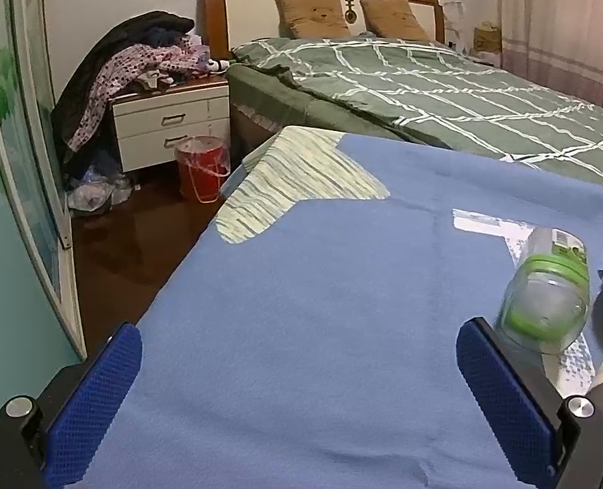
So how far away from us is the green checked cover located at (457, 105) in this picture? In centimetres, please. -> That's 133.1cm.
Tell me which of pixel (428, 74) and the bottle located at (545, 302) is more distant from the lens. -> Pixel (428, 74) is the more distant one.
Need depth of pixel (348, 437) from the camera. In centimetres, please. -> Roughly 16.0cm.
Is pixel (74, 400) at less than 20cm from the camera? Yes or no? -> yes
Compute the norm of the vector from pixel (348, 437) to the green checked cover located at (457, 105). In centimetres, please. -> I get 143.8cm.
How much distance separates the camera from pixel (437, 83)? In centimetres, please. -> Estimated at 165.8cm.
